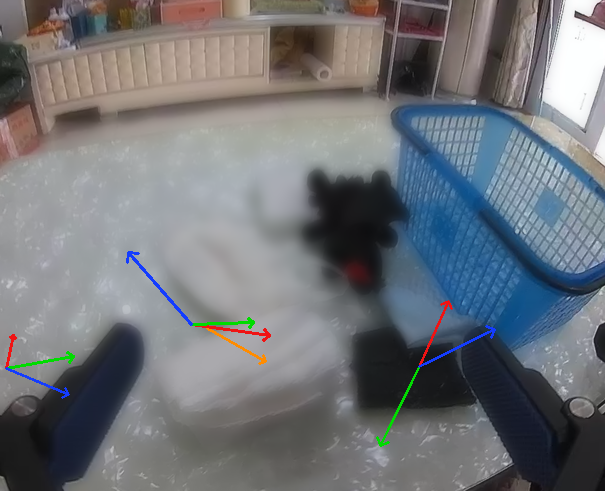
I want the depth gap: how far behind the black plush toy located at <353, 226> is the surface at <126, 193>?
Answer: 9.3 cm
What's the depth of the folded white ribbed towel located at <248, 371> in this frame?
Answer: 22.6 cm
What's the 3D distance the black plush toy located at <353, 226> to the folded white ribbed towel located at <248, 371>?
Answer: 17.1 cm
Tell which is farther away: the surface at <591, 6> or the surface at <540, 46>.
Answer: The surface at <540, 46>
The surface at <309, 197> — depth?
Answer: 38.9 cm
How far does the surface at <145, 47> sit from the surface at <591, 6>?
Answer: 226.0 cm
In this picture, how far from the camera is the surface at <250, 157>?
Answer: 50.9 cm
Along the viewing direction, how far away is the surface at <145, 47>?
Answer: 130.7 cm
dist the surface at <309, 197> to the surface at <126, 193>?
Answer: 23.3 cm
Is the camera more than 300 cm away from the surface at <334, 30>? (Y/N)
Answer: N
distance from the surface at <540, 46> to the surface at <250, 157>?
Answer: 203.0 cm
